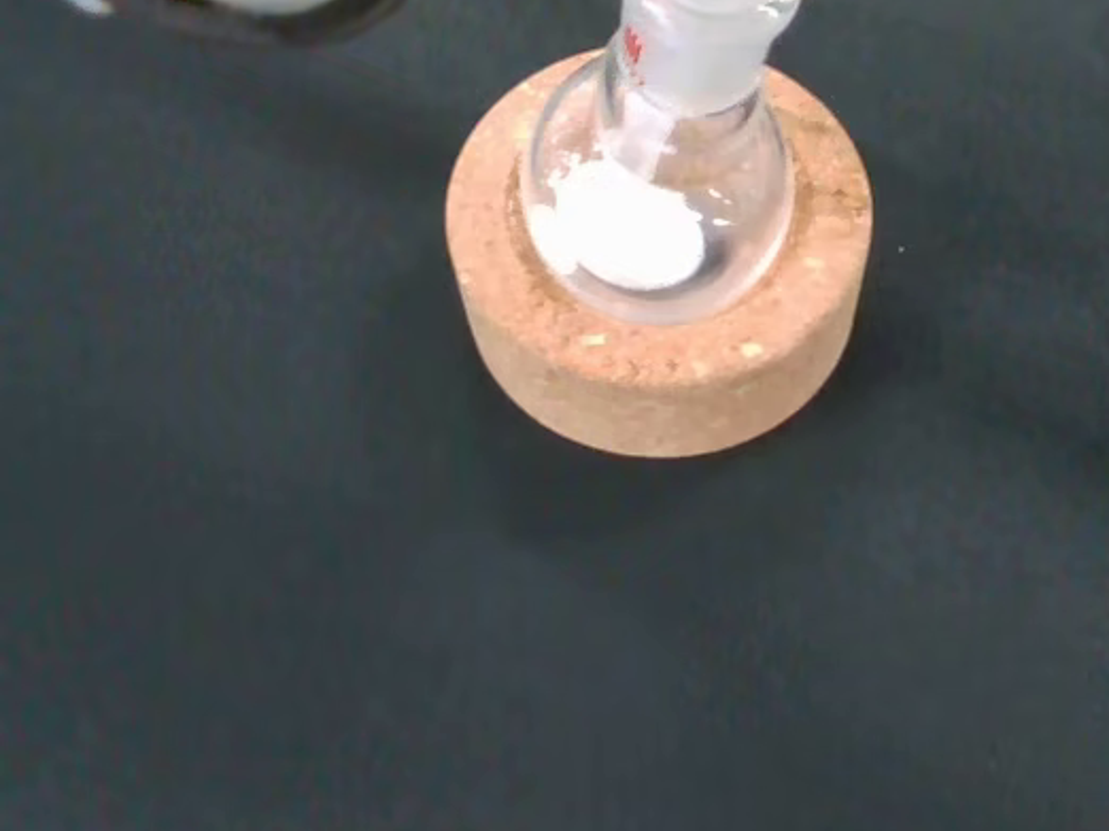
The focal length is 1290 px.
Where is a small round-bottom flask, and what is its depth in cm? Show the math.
Position in the image: (659, 171)
Edge pixels: (552, 97), (791, 190)
Span in pixels = √((791 − 552)² + (190 − 97)²) = 256 px
Real span ≈ 4.6 cm
Distance = focal length × real span ÷ span in pixels = 1290 × 4.6 ÷ 256 = 23.2 cm
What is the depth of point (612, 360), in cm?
22.4
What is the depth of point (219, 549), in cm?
23.6
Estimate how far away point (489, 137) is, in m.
0.247
